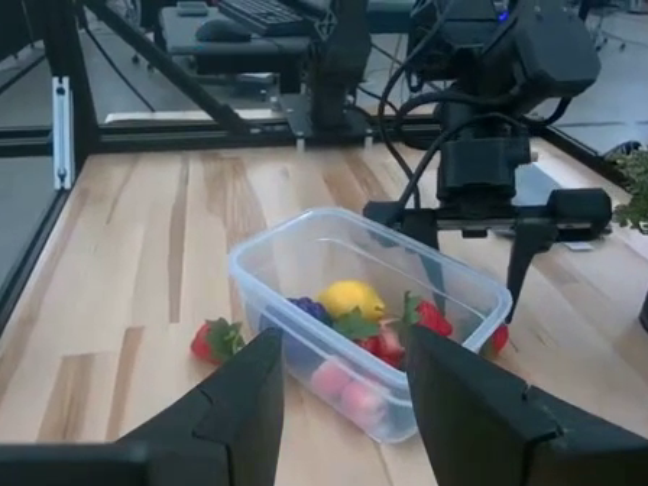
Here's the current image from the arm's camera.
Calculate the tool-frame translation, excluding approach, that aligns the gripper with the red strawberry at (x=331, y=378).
Move the gripper 1 centimetre right and 12 centimetres down.
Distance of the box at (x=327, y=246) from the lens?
It's roughly 40 centimetres from the lens.
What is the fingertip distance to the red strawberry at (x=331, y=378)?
The gap is 21 centimetres.
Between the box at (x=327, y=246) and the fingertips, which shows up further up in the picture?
In the picture, the box at (x=327, y=246) appears further up.
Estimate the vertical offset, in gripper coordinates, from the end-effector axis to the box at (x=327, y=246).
The gripper's vertical error to the box at (x=327, y=246), expressed in its own frame, is 7 centimetres down.
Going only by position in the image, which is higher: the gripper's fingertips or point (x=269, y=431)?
The gripper's fingertips are higher in the image.
